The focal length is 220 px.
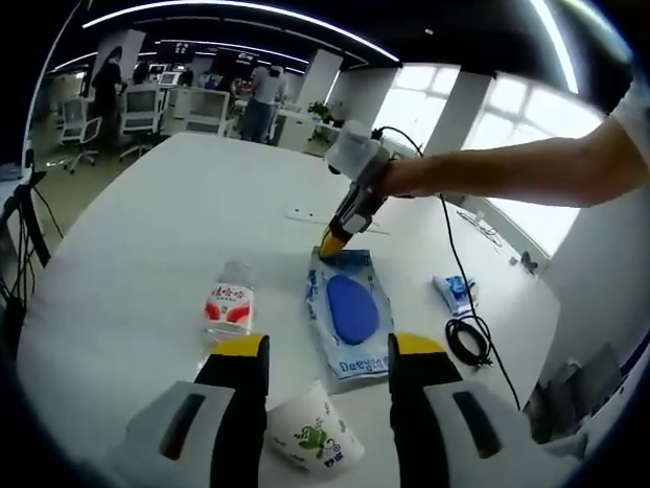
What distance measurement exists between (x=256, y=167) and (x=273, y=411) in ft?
2.130

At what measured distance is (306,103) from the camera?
16.311 ft

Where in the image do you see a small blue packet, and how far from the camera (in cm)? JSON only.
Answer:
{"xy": [453, 294], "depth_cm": 40.6}

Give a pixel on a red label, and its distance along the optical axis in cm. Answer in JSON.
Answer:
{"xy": [228, 304], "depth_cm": 18.9}

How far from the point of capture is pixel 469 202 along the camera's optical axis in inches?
88.85

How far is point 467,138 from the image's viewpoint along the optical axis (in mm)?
2208

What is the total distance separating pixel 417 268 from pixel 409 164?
293mm

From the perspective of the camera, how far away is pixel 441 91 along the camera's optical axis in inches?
101.47

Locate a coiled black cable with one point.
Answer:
(472,341)

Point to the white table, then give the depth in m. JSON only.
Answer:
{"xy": [145, 252], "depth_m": 0.246}

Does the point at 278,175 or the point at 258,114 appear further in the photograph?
the point at 258,114

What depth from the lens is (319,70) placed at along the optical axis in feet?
14.597

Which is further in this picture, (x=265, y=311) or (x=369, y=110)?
(x=369, y=110)

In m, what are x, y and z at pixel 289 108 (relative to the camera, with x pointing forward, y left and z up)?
(3.726, 0.705, 2.678)

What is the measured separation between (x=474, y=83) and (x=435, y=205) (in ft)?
8.592

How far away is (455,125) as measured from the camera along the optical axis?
2.369 metres

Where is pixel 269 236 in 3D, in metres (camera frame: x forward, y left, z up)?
(0.388, 0.101, 0.013)

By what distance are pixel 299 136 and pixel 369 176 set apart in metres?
3.024

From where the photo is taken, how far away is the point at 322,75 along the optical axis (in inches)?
179.80

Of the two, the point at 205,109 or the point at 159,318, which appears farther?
the point at 205,109

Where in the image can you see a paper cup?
[310,442]

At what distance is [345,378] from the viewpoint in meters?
0.206
